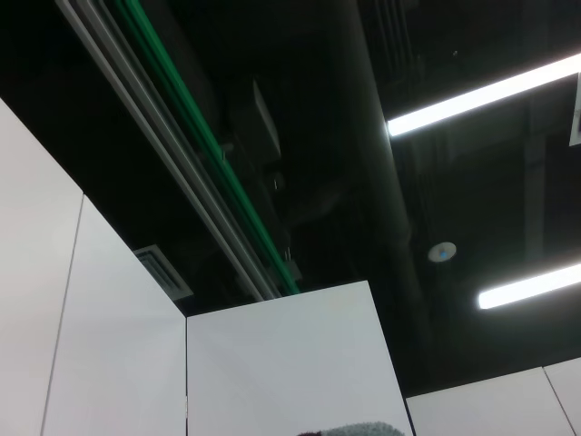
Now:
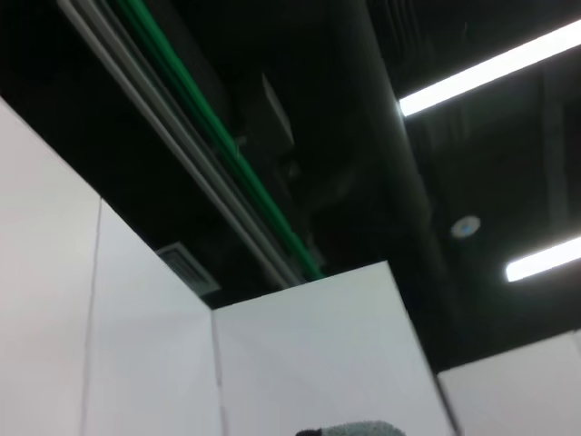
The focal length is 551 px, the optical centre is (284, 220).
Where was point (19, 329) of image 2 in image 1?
out of view
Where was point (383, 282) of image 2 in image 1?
[363, 301]
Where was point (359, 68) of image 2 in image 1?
[350, 86]
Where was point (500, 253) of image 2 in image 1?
[474, 281]
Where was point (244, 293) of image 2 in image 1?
[218, 302]
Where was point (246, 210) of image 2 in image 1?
[227, 218]
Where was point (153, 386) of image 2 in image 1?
[121, 393]
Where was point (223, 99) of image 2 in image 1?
[213, 104]
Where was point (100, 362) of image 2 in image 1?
[67, 365]
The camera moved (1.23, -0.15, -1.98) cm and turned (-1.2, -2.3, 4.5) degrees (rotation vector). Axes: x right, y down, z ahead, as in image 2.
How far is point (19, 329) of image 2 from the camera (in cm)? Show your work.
Same point in image 1: out of view, so can't triangulate
Estimated depth ≈ 60.7 cm
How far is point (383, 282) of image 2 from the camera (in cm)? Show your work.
Same point in image 1: (363, 301)
Lens distortion: small
Without the rotation = (363, 301) rotated by (1.2, 2.3, -4.5) degrees = (391, 282)
Shift in x = 391 − 383 = 8 px, too small to triangulate
Estimated depth ≈ 114.1 cm
